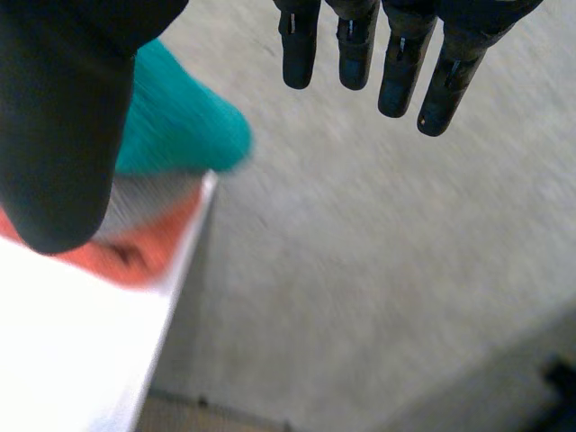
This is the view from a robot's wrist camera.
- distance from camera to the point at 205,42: 60.7 cm
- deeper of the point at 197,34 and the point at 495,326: The point at 495,326
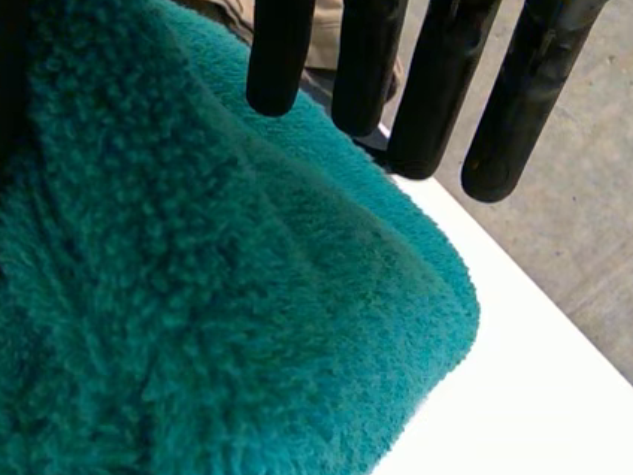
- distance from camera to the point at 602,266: 59.6 cm
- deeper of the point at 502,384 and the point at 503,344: The point at 503,344
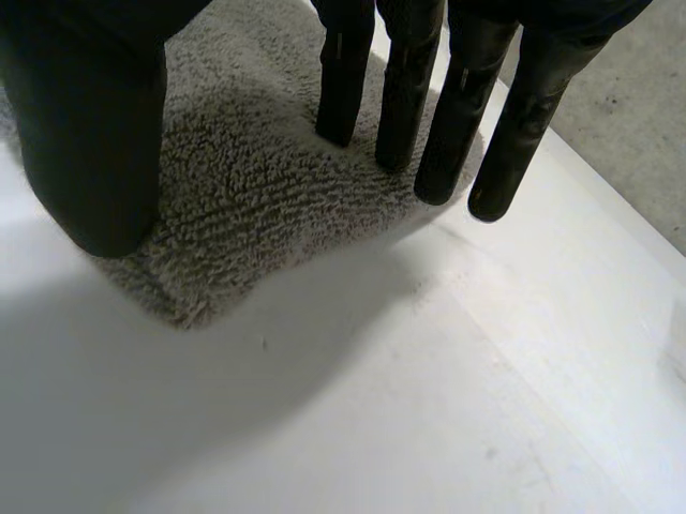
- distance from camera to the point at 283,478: 10.7 cm
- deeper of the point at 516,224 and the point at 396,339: The point at 516,224
